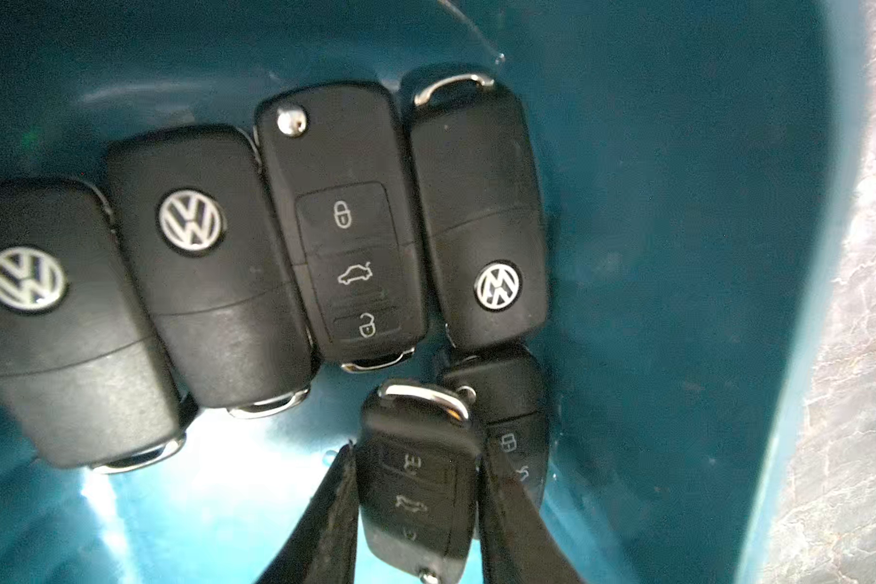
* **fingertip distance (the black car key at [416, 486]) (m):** 0.015
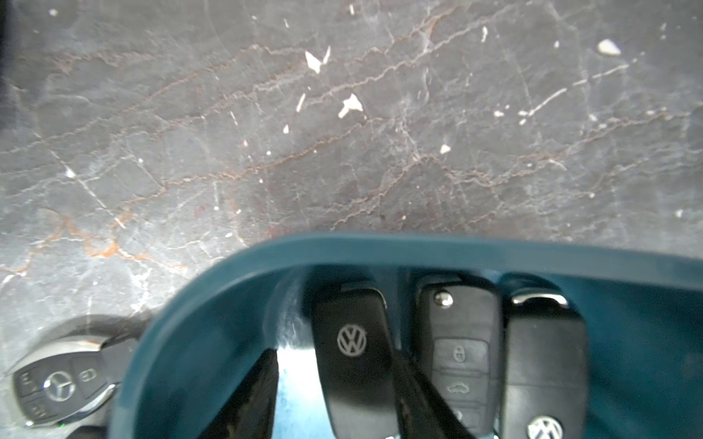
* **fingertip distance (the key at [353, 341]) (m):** 0.008
